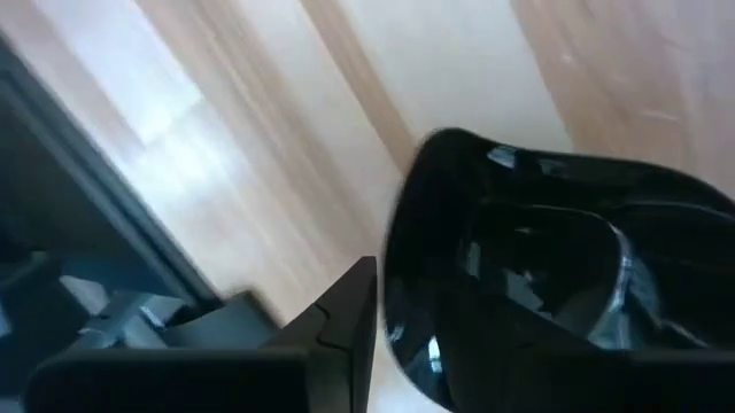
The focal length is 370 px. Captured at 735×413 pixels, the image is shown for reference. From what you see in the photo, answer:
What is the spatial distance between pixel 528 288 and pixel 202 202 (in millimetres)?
115

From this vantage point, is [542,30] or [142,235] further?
[142,235]

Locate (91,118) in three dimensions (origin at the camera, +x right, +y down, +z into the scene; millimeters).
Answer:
(-100, -33, 134)

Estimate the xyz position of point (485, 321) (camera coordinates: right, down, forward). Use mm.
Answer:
(22, 20, 68)

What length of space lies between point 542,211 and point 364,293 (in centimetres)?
5.5

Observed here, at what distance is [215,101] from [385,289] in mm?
78

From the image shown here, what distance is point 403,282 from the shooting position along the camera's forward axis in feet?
0.347

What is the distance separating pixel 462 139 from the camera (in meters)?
0.099

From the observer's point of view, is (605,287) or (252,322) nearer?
(605,287)

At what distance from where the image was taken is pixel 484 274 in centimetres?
11.2

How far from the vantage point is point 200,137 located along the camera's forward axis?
0.408 ft

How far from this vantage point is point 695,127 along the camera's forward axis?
86 mm

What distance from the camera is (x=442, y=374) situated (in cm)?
10.9

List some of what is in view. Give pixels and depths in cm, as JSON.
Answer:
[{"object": "glossy black plate", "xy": [551, 275], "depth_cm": 10.8}]

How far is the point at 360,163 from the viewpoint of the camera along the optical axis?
4.44 inches

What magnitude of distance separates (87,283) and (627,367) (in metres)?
0.215

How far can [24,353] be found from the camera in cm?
18.7

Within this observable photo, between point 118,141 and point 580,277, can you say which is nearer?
point 580,277
